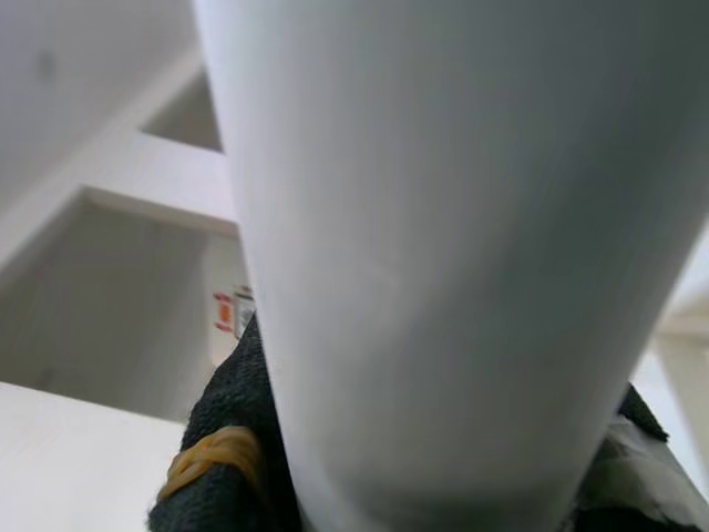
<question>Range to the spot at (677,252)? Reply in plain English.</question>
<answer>From the viewpoint of this photo, the spot at (677,252) is 6.9 cm away.</answer>
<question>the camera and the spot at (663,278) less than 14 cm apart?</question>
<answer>Yes.</answer>
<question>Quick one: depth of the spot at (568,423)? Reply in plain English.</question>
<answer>Along the camera's viewing axis, the spot at (568,423) is 6.8 cm out.</answer>
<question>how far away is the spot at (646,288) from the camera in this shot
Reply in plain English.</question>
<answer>From where the picture was taken, the spot at (646,288) is about 6.8 cm away.</answer>
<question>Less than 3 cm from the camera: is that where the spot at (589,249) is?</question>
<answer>No.</answer>
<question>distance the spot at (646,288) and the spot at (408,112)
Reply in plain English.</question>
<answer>A straight line from the spot at (646,288) to the spot at (408,112) would be 4.6 cm long.</answer>
